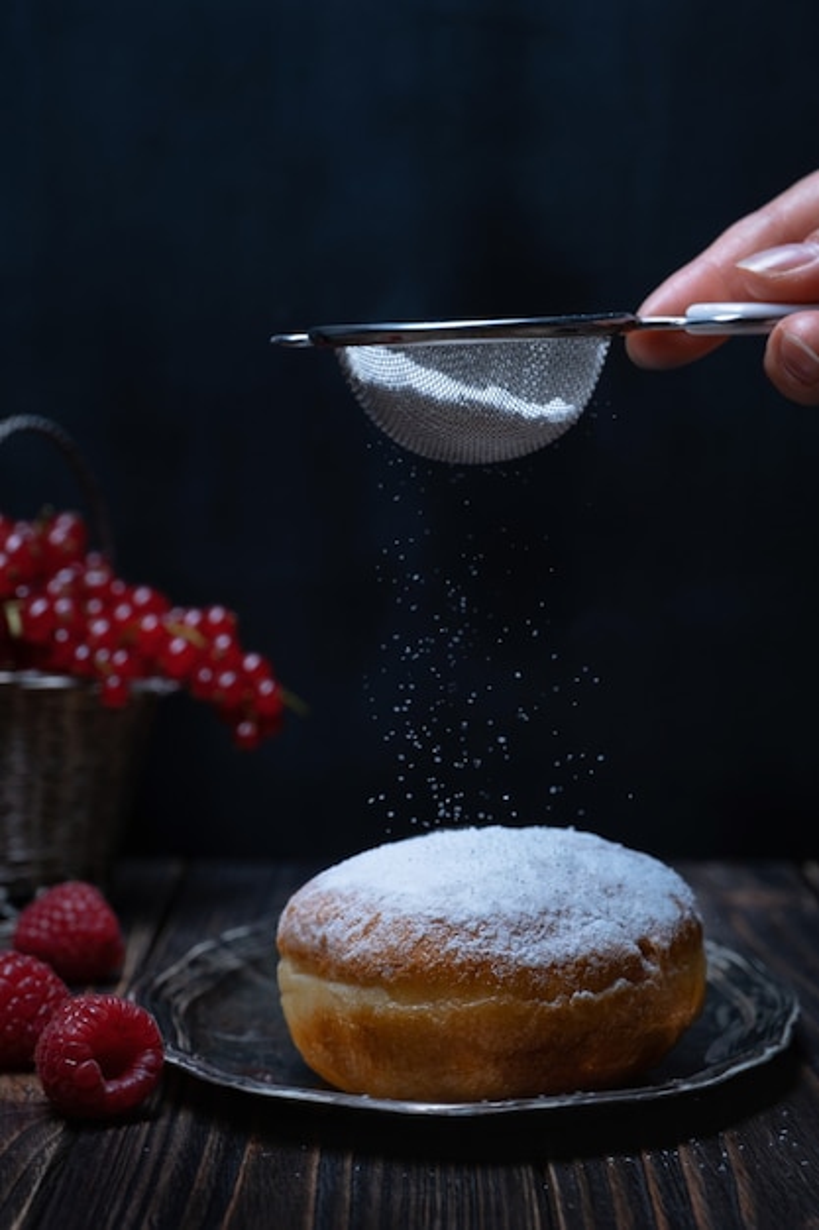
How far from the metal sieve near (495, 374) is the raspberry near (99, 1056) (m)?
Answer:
0.174
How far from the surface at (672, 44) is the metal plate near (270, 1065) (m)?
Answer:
0.356
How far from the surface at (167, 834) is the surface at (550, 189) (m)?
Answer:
0.235
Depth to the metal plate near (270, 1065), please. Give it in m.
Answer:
0.536
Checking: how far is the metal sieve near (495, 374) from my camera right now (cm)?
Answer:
55.2
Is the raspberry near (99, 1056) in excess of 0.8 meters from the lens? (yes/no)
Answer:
no
